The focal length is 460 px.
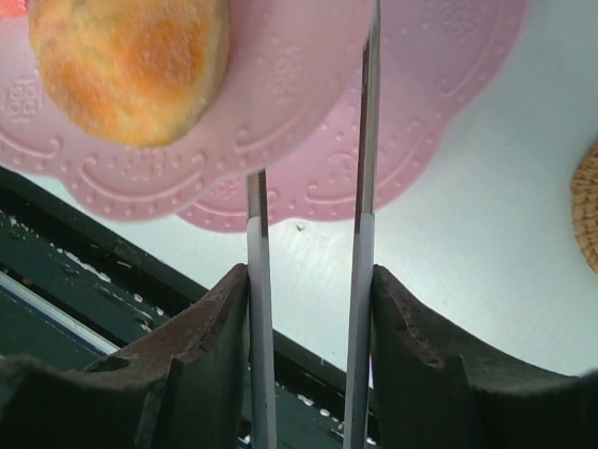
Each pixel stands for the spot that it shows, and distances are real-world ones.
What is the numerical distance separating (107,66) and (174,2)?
0.083 ft

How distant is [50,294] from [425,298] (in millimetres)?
273

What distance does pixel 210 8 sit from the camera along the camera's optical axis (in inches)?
4.91

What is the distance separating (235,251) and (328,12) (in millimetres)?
187

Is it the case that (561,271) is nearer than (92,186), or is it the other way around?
(92,186)

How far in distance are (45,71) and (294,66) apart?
0.240 ft

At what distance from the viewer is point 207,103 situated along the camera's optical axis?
13.8 cm

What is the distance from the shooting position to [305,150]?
0.254m

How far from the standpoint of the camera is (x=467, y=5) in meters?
0.208

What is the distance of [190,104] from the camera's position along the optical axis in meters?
0.132

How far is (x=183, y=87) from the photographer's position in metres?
0.128

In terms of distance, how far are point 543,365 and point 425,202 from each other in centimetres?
11.0

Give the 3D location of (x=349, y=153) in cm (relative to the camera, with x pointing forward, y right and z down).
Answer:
(24.6, 2.7, -3.8)

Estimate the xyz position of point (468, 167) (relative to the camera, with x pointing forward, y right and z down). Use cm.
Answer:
(23.3, 8.7, -2.9)

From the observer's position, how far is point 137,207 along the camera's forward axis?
16.7 centimetres

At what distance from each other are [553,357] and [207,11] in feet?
0.786

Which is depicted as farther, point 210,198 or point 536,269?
point 210,198

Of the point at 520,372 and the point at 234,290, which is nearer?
the point at 520,372

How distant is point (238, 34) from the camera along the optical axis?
0.142m

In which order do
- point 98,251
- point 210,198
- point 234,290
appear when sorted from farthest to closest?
point 98,251 > point 210,198 > point 234,290

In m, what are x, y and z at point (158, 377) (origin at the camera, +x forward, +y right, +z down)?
(0.063, -0.019, 0.021)

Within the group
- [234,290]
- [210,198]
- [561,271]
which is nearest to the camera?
[234,290]

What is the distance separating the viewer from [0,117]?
0.596 ft
